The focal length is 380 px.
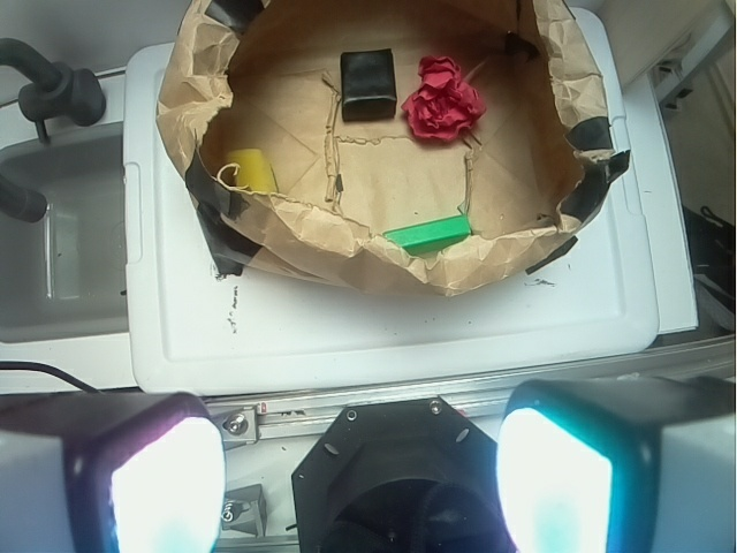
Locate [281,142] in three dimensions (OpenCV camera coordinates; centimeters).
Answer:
(-5.4, -11.1, 29.9)

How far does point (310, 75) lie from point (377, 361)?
0.764 ft

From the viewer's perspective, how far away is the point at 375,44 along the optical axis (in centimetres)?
29.8

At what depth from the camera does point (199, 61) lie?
0.668ft

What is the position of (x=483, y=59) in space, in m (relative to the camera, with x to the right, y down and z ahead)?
(0.107, -0.179, 0.295)

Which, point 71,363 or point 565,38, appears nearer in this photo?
point 565,38

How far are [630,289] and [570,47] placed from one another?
189 millimetres

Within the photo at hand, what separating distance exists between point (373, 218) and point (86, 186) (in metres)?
0.25

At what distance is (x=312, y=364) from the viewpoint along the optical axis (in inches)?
11.24

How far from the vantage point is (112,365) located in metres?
0.30

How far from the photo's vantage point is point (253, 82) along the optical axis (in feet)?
0.99

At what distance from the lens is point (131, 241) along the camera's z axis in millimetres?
298

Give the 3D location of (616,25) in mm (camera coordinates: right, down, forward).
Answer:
(219, -211, 282)

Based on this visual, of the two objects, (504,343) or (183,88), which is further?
(504,343)

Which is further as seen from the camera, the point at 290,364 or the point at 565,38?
the point at 290,364

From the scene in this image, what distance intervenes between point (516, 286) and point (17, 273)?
0.42 metres

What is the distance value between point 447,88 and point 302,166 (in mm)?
120

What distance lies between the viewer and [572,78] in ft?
0.64

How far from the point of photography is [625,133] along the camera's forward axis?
0.29 m

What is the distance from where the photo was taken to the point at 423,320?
286mm
